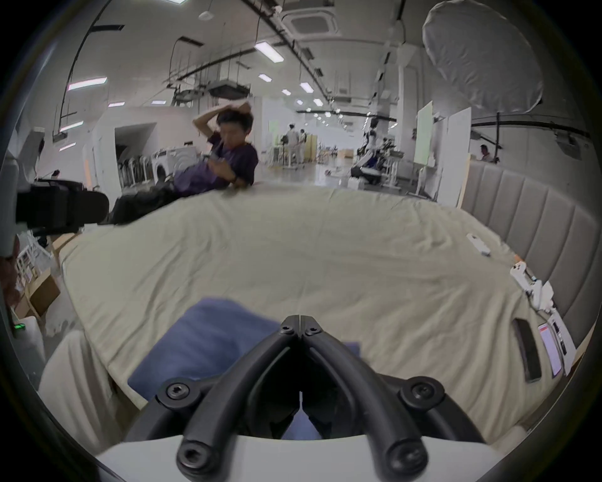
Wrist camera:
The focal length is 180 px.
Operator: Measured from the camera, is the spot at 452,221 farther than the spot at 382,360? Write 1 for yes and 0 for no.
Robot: 1
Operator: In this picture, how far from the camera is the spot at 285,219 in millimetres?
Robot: 447
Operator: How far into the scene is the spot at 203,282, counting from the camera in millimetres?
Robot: 252
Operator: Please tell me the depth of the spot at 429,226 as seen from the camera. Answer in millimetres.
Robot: 454
